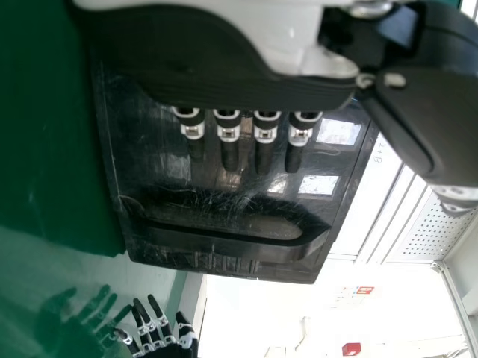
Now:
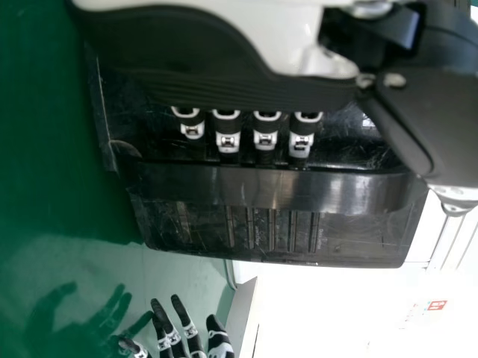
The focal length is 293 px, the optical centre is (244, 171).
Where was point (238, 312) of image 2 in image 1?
[191, 287]
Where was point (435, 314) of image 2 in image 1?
[363, 297]
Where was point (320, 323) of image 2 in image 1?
[261, 298]
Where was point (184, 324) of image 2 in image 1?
[158, 316]
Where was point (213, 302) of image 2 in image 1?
[171, 283]
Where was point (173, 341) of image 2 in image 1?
[151, 328]
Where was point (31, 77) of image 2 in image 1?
[51, 172]
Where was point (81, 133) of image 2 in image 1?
[84, 195]
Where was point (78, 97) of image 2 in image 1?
[82, 170]
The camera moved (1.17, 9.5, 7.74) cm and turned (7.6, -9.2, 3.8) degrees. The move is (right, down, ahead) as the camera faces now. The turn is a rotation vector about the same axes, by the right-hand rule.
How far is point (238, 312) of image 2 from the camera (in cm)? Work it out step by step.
Match in image 1: (191, 287)
Lens distortion: too large to triangulate
Depth: about 69.4 cm
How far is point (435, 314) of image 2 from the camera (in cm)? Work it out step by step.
Match in image 1: (363, 297)
Lens distortion: too large to triangulate
Depth: about 69.3 cm
